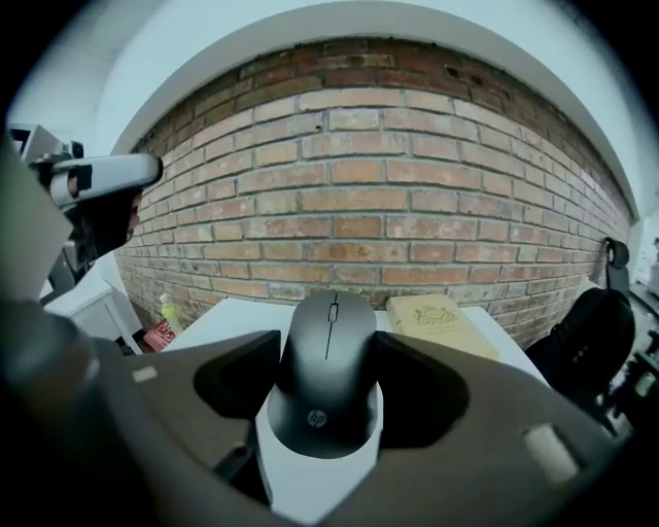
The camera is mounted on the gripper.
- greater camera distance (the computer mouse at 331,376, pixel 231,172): pixel 231,172
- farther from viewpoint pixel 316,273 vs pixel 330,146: pixel 316,273
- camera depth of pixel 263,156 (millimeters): 318
